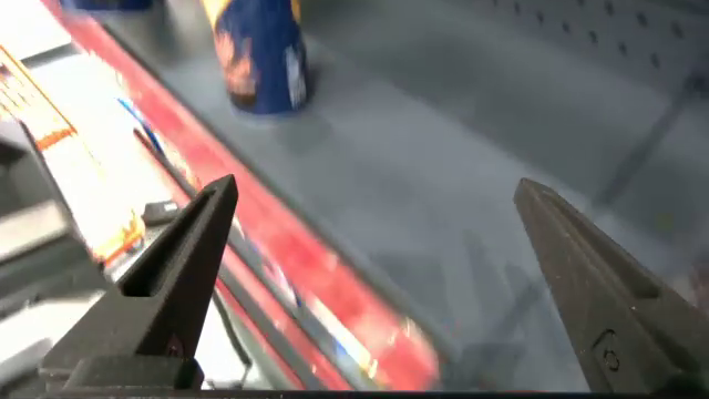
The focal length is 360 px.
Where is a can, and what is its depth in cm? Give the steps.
Position in the image: (259, 45)
Opposite edges: (218, 60), (303, 47)
Size in pixels = √((303 - 218)² + (60 - 47)²) = 86 px
True size ≈ 5.9 cm
Distance from the camera = focal length · true size / size in pixels = 360 · 5.9 / 86 = 24.7 cm
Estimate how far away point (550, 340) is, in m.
0.181
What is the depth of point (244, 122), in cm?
28.1
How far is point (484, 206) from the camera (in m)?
0.233
